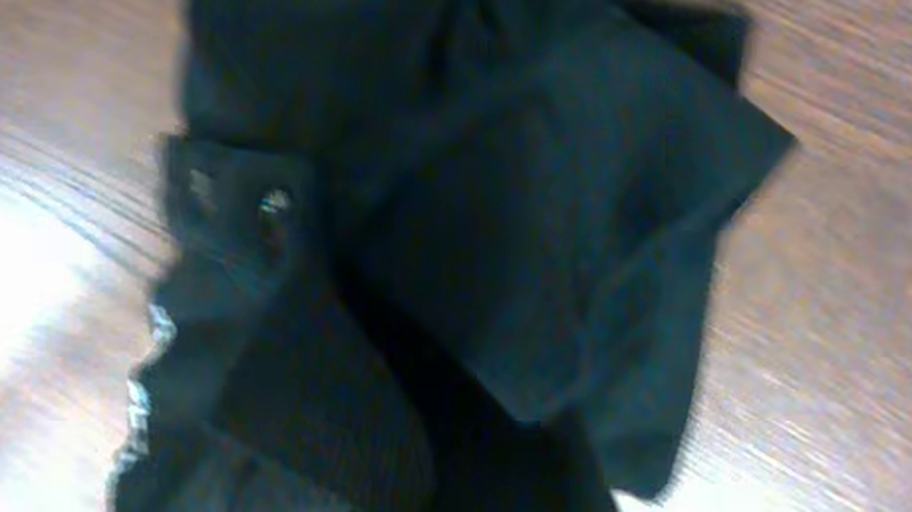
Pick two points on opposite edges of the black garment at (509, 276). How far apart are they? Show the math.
True size ≈ 21.3 cm
Opposite edges: (170, 224), (704, 306)
Size in pixels = √((704 - 170)² + (306 - 224)²) = 540 px
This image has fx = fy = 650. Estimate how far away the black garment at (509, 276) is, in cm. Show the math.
Depth = focal length · true size / size in pixels = 650 · 21.3 / 540 = 25.6 cm
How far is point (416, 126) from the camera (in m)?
0.239
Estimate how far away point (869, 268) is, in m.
0.217
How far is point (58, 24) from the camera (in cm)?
28.7
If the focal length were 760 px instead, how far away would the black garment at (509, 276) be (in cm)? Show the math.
Depth = focal length · true size / size in pixels = 760 · 21.3 / 540 = 30.0 cm
